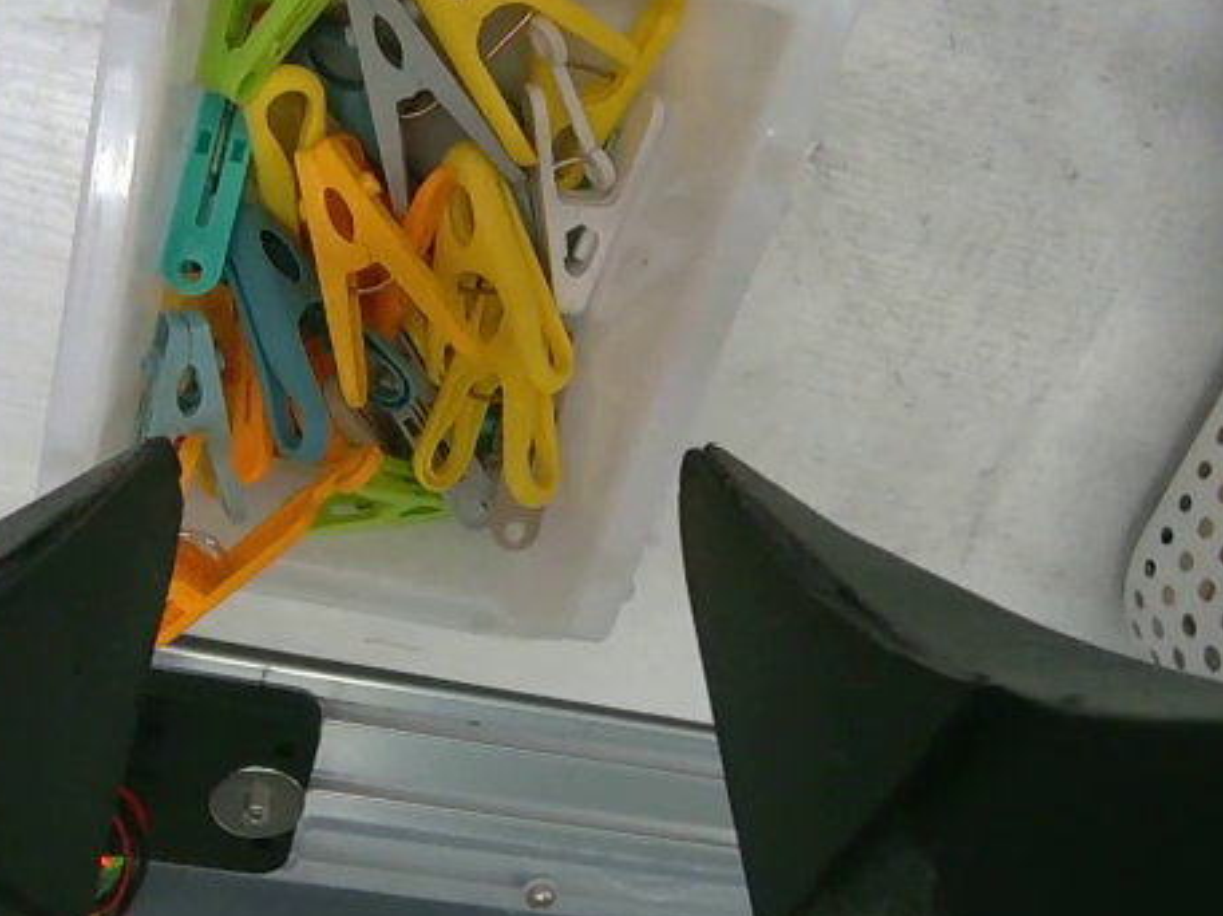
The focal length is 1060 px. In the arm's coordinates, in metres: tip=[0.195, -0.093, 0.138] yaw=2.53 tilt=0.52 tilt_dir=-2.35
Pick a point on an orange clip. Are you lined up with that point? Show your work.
Orange clip: pixel (354, 237)
Spot straight below the gripper: (418, 296)
Gap right in the image ~ -0.013 m
Gap up in the image ~ 0.012 m
Image right, in the arm's axes = (cos(yaw), sin(yaw)) = (cos(2.53), sin(2.53)) = (-0.819, 0.574)
Image up, in the arm's axes = (-sin(yaw), cos(yaw)) = (-0.574, -0.819)
Move = gap right * image right + gap up * image up = -0.013 * (-0.819, 0.574) + 0.012 * (-0.574, -0.819) = (0.004, -0.017) m
Goal = tip + move = (0.195, -0.093) + (0.004, -0.017) = (0.199, -0.110) m
Length of the move = sqrt(0.004**2 + (-0.017)**2) = 0.017 m
Lined up (within 0.02 m)? 0.017 < 0.02, so yes
